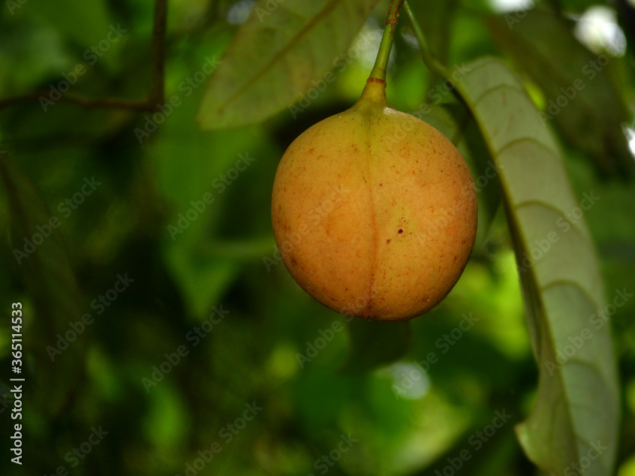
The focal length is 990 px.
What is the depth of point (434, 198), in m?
0.259
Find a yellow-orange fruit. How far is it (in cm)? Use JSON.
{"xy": [374, 210], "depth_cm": 25.6}
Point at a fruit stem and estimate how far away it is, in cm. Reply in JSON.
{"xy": [386, 38], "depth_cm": 27.4}
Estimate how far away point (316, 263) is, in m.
0.261
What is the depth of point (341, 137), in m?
0.260
